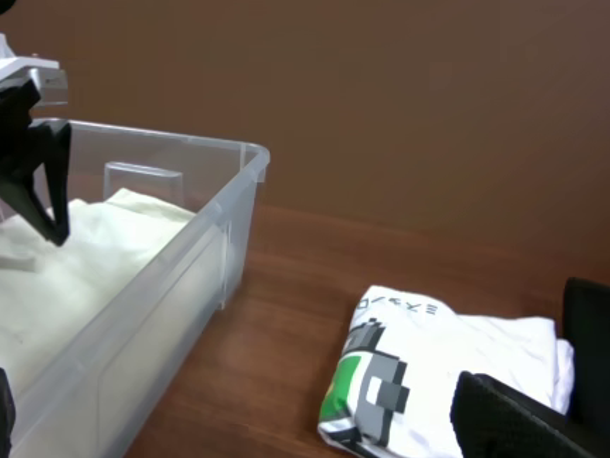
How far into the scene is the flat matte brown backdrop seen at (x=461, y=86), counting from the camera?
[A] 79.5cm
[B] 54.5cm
B
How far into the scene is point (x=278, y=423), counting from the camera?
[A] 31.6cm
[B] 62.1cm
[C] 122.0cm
A
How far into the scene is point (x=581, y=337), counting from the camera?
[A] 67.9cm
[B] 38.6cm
B
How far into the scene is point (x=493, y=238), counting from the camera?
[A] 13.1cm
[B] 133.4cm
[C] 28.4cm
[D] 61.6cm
D
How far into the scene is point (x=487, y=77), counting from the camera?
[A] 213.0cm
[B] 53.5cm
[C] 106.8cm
B
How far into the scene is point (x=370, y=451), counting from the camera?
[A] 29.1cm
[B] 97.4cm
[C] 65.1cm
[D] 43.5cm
A
